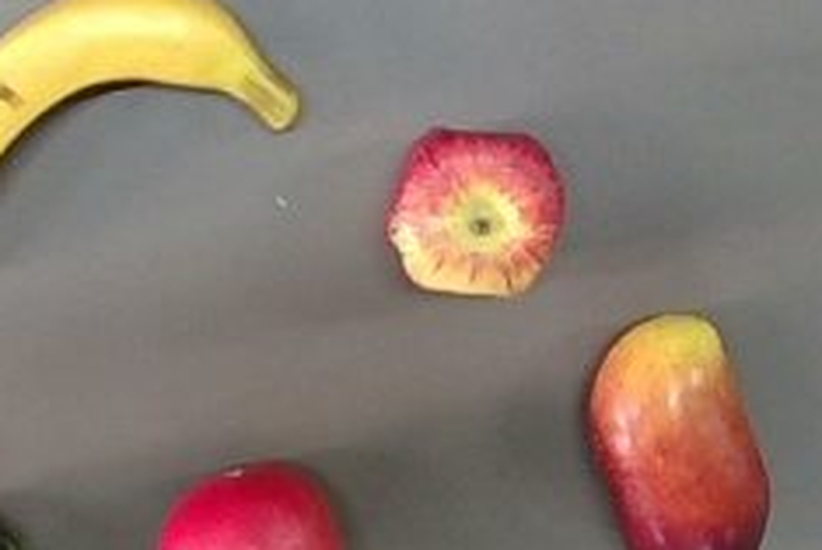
**Question:** How much is the width of the apple @ (473, 211) (centimeters)? Answer in JSON.
**Answer:** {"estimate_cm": 6.2}

**Question:** Estimate how far from the lens the banana @ (22, 71) is. In centimeters, please. Answer in JSON.
**Answer:** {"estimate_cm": 50.9}

**Question:** Can you measure the banana @ (22, 71) to the apple @ (473, 211) (centimeters)? Answer in JSON.
**Answer:** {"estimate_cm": 17.7}

